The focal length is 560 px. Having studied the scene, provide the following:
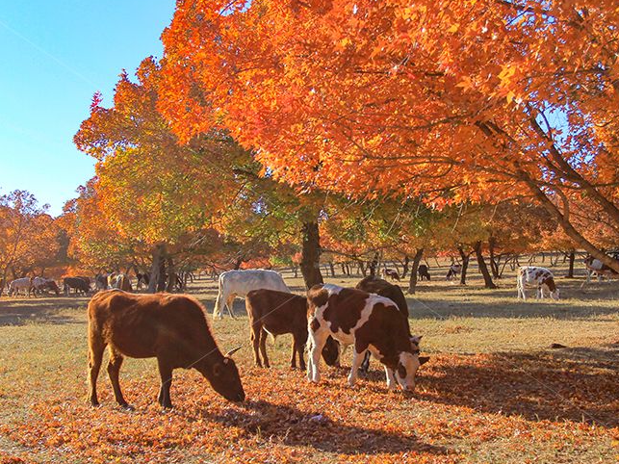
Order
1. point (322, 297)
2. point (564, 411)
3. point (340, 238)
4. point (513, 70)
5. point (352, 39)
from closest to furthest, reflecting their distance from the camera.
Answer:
point (513, 70)
point (352, 39)
point (564, 411)
point (322, 297)
point (340, 238)

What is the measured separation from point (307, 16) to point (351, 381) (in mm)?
6342

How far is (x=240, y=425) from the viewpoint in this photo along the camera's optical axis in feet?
24.6

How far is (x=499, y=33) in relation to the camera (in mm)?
4274

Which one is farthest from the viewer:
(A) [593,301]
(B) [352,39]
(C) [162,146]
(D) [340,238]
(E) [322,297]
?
(A) [593,301]

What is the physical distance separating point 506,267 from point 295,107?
7199 centimetres

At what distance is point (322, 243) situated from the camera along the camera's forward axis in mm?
32764

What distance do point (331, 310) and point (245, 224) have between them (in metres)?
6.07

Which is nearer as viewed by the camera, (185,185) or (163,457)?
(163,457)

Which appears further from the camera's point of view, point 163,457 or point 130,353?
point 130,353

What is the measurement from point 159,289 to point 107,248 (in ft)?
21.1

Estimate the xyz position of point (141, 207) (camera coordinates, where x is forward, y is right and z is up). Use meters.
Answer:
(18.79, -5.49, 0.78)

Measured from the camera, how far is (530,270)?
29573mm

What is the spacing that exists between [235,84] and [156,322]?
3.80 meters

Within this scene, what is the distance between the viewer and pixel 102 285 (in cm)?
6190

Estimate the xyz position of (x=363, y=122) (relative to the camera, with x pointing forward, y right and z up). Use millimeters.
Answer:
(5732, 561, 1118)

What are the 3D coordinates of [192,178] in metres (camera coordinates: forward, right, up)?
(13.83, -2.82, 1.28)

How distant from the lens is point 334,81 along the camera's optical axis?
19.0 ft

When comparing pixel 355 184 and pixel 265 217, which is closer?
pixel 355 184

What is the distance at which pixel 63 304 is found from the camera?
4051 cm

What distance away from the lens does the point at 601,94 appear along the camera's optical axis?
5.03 m

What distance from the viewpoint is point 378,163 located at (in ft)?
19.6

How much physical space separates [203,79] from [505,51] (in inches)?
213
